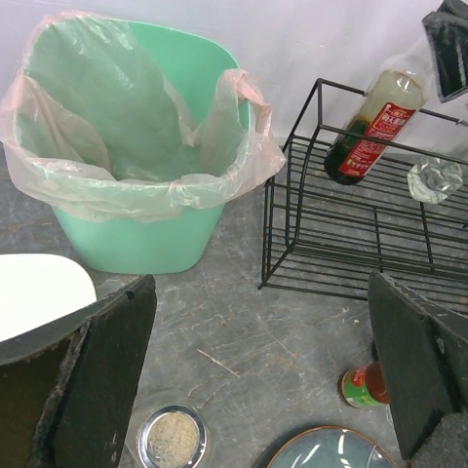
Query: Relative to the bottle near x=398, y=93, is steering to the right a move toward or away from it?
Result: toward
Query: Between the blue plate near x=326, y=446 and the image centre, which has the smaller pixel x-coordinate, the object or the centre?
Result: the centre
